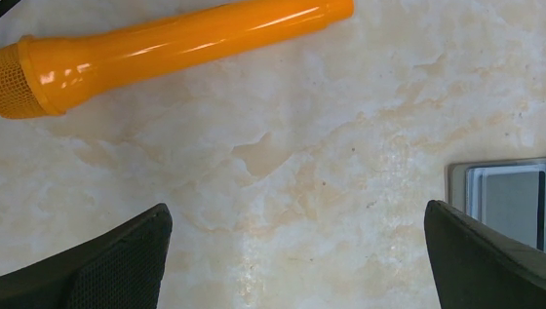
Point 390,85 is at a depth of 31 cm.
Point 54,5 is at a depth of 29 cm.
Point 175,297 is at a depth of 31 cm.
